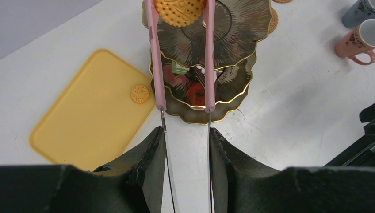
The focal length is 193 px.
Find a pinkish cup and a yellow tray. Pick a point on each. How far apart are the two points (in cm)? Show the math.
Pinkish cup: pixel (359, 42), depth ≈ 44.8 cm
Yellow tray: pixel (84, 116), depth ≈ 48.8 cm
Offset across the image ≈ 69.2 cm
Depth offset = 48.8 - 44.8 = 4.0 cm
Total distance = sqrt(offset across the image^2 + depth offset^2) = sqrt(69.2^2 + 4.0^2) = 69.3 cm
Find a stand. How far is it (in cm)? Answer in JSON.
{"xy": [239, 27], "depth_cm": 25.6}
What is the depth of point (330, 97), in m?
0.507
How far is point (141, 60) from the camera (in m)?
0.514
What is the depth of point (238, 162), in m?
0.081
